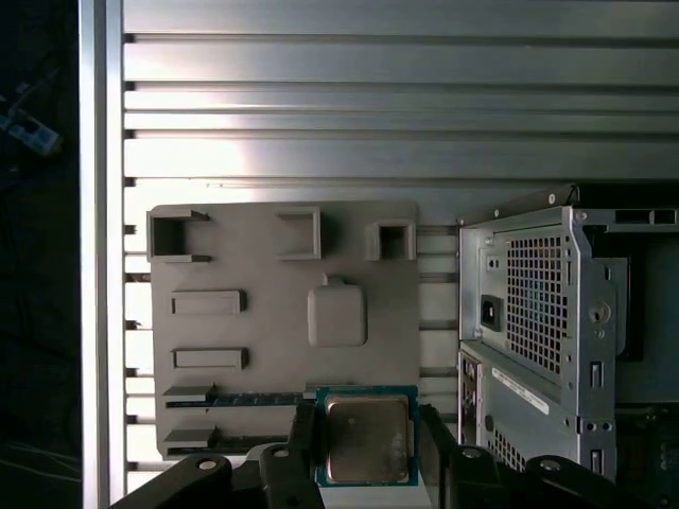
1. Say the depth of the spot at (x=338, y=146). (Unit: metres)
Its depth is about 0.350 metres.
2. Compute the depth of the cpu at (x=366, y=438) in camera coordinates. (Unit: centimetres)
I'd say 15.1 centimetres.
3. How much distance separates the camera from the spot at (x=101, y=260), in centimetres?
I'd say 35.0 centimetres.
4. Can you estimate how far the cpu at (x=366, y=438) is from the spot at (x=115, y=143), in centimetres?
Straight line: 32.1 centimetres.
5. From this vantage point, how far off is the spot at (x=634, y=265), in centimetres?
Somewhere near 18.4 centimetres.
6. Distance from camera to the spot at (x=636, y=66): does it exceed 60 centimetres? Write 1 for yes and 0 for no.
0
